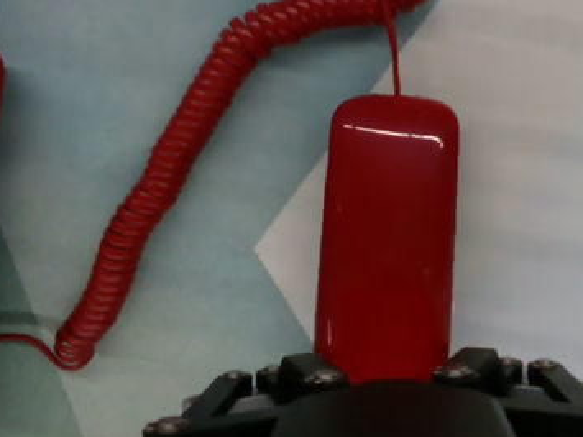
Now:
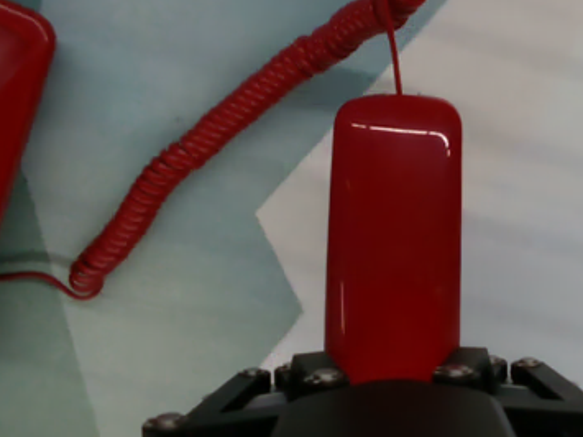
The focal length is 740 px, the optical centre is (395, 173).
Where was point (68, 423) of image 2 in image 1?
out of view
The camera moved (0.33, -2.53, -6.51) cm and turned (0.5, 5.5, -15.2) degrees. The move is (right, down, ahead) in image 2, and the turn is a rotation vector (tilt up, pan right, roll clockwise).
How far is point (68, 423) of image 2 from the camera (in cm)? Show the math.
Match in image 1: out of view, so can't triangulate
Depth ≈ 36.4 cm
